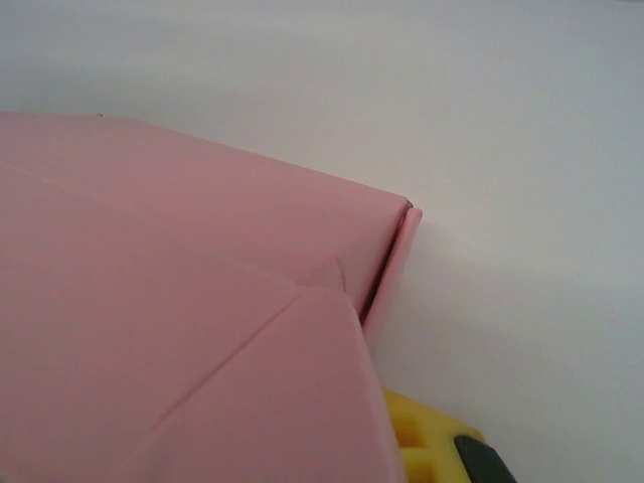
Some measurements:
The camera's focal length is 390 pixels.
<question>Tell me how far into the scene pixel (386, 382) sits, measured from the camera. Roughly is fine.</question>
<answer>0.14 meters</answer>
<question>Tell me how far into the scene pixel (361, 15) sits, measured from the camera. Roughly is fine.</question>
<answer>0.37 meters</answer>
<question>Tell me how far into the scene pixel (271, 51) sits, measured from the camera. Roughly is fine.</question>
<answer>0.32 meters</answer>
<question>Tell me how far into the scene pixel (405, 47) sits, measured from the camera. Roughly is fine.</question>
<answer>0.33 meters</answer>
<question>Tell me how far into the scene pixel (429, 109) sits, measured from the camera. Roughly is fine.</question>
<answer>0.26 meters</answer>
<question>Tell me how far into the scene pixel (555, 78) sits, measured from the camera. Roughly is fine.</question>
<answer>0.29 meters</answer>
